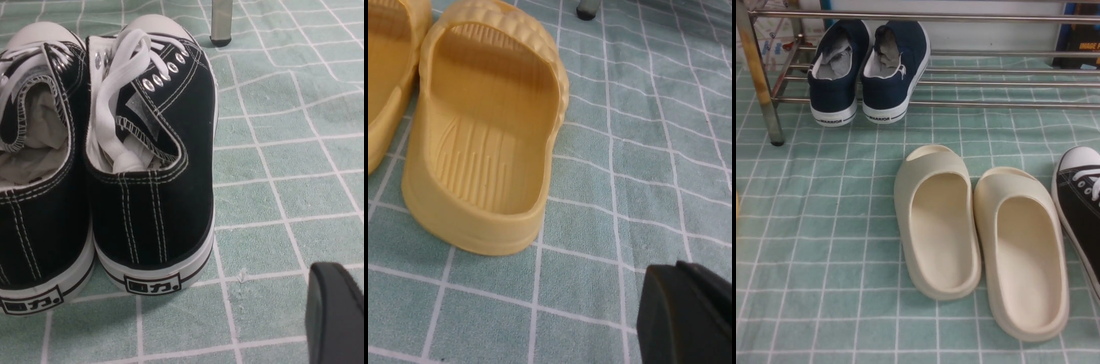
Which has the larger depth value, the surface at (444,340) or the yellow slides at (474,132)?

The yellow slides at (474,132)

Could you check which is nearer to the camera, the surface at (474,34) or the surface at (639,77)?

The surface at (474,34)

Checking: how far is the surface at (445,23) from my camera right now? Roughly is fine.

27 centimetres

